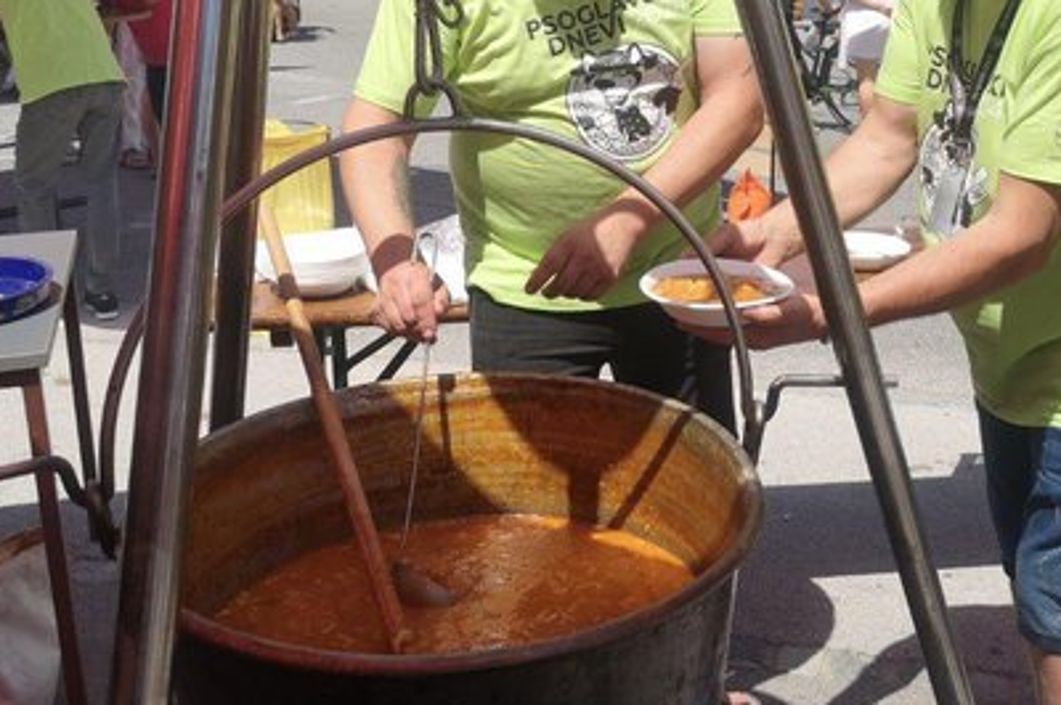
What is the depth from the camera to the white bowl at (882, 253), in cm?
308.0
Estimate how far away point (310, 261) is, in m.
3.572
